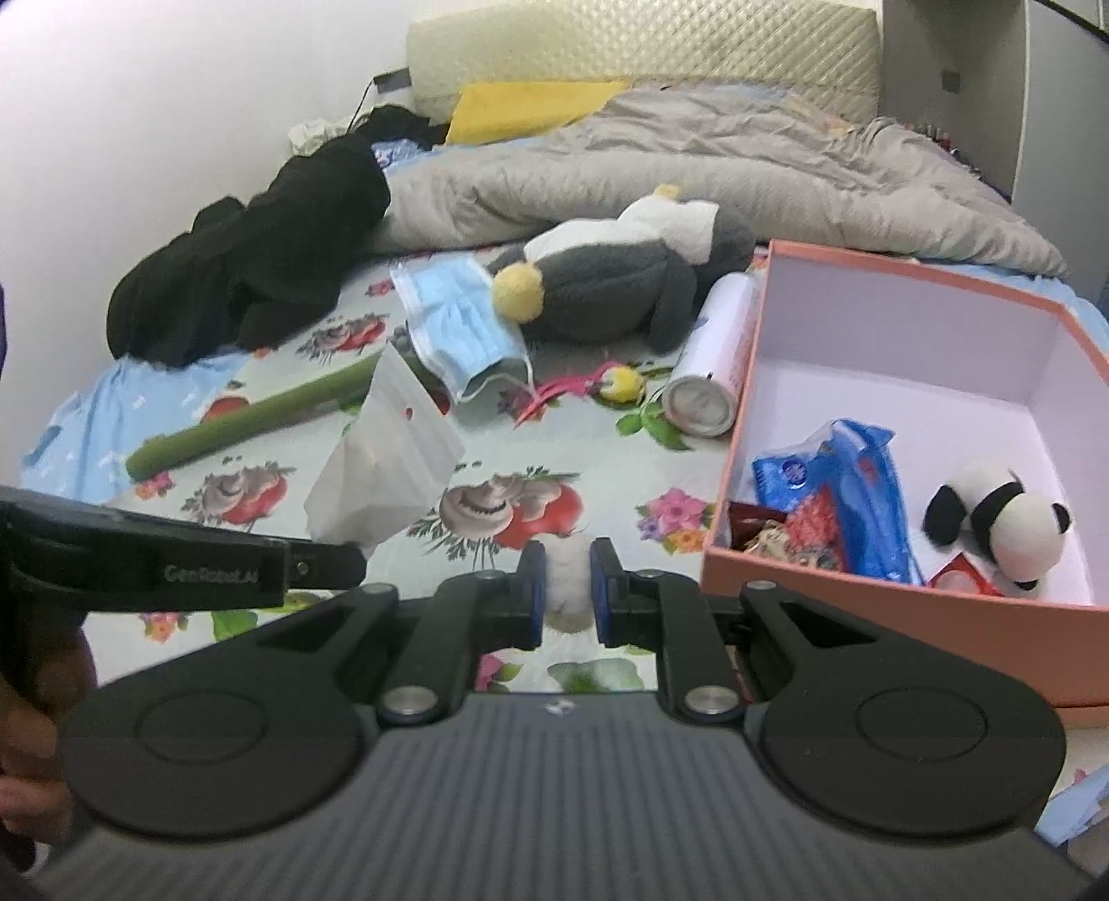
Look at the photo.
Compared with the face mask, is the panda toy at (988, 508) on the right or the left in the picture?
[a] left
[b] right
b
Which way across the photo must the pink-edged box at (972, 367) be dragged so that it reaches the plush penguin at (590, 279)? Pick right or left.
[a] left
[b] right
a
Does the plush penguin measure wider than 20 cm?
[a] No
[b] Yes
a
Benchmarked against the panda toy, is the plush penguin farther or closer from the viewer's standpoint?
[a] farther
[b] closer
a
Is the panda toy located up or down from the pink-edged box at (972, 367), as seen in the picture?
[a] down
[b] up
a
